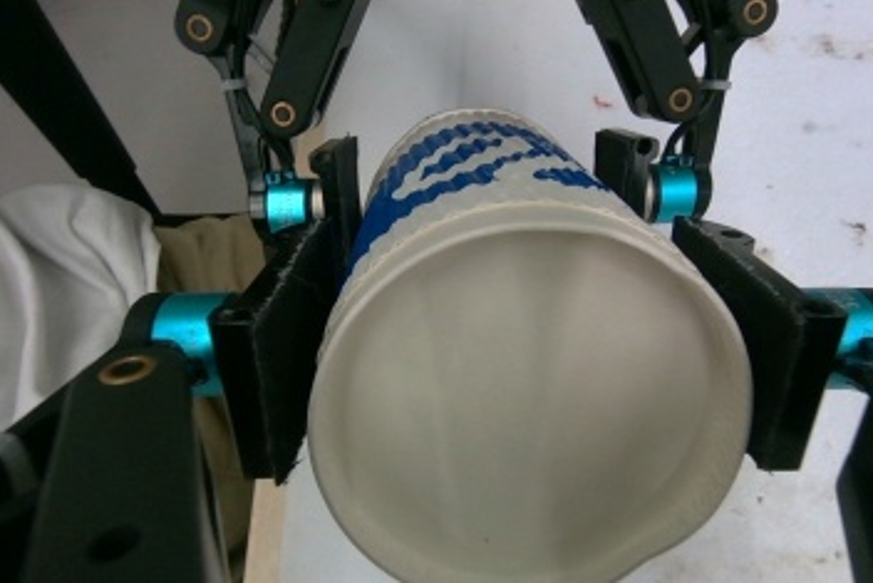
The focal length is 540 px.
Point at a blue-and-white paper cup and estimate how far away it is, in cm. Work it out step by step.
Position in the image: (529, 410)
Endpoints: (325, 343), (744, 352)
Apparent size = sqrt((744 - 325)^2 + (352 - 343)^2) = 419 px
Real size: about 5.7 cm
Distance = focal length * real size / apparent size = 540 * 5.7 / 419 = 7.3 cm
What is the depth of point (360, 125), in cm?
28.2
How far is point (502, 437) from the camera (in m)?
0.080
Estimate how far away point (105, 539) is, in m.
0.046
